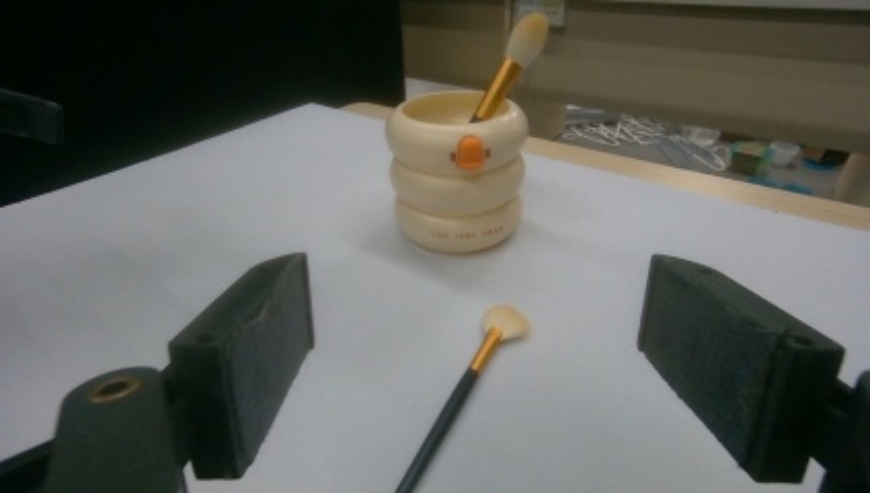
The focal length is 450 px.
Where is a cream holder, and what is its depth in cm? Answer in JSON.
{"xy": [458, 169], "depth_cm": 29.3}
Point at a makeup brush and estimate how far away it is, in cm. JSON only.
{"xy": [505, 323], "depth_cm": 26.7}
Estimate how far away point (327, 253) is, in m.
0.35
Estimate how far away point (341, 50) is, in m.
0.74
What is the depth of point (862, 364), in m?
0.24
